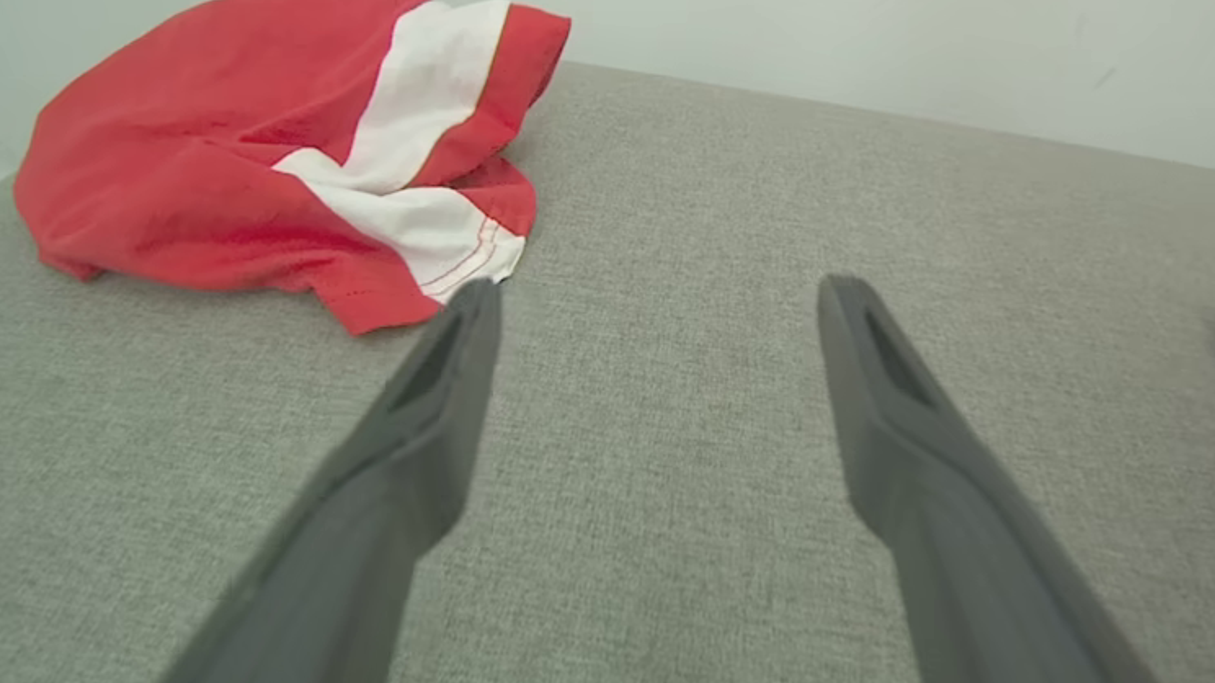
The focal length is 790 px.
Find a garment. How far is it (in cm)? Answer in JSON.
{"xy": [262, 154], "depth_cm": 26.1}
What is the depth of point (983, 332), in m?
0.273
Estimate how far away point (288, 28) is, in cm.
30.6
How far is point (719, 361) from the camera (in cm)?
25.0
